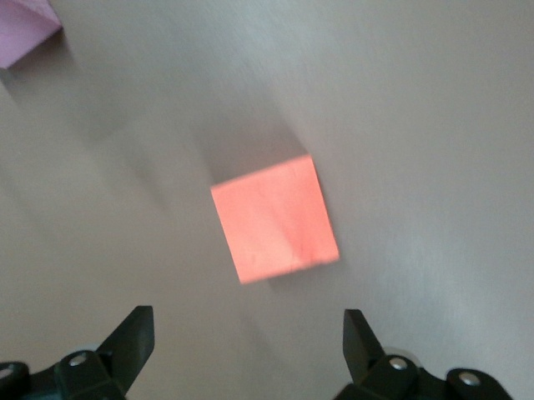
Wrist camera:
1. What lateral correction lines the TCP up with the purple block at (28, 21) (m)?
Left: 0.16m.
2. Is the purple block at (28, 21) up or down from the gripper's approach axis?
Up.
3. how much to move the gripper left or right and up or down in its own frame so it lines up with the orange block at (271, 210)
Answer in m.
Right: 0.01m / up: 0.06m.
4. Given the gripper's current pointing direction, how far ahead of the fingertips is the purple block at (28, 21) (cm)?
8cm.
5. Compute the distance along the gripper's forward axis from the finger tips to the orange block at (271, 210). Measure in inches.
1in.
